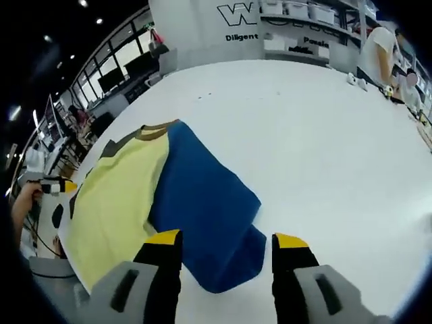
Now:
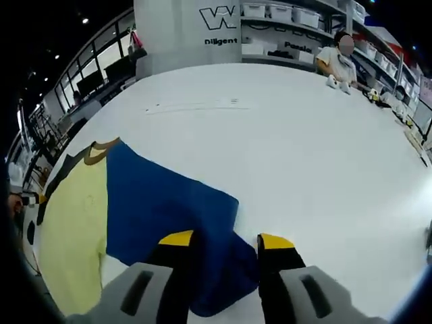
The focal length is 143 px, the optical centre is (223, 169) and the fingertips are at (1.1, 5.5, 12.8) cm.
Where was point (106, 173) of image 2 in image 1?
[168, 147]
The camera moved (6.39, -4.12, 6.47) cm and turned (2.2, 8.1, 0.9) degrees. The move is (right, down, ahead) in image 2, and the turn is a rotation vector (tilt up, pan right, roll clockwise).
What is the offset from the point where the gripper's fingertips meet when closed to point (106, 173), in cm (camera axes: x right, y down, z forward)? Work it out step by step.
Same point in image 1: (168, 147)
Lens distortion: too large to triangulate
Depth by eye: about 18.1 cm
Right of the camera: about -19.8 cm
Down from the camera: about 0.8 cm
From the fingertips = (right, down, depth) - fingertips = (-19.8, 0.8, 18.1) - (1.1, 5.5, 12.8) = (-20.9, -4.7, 5.3) cm
Between the fingers? no
